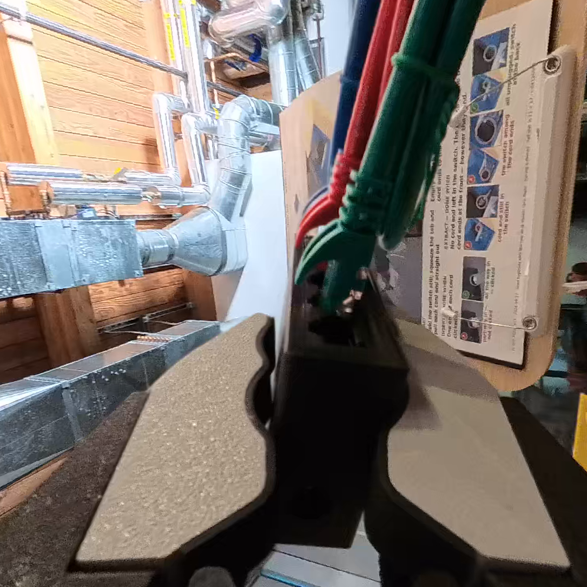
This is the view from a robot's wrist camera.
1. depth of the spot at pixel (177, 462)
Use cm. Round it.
The depth is 8 cm.
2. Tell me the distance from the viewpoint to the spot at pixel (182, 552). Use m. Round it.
Roughly 0.06 m from the viewpoint.
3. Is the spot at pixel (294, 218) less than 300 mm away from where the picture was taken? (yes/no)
no
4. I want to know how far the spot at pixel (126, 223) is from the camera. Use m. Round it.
The spot at pixel (126, 223) sits about 2.46 m away.
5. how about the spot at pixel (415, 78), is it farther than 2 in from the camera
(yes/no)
yes
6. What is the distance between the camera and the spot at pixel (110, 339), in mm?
Its depth is about 3080 mm.
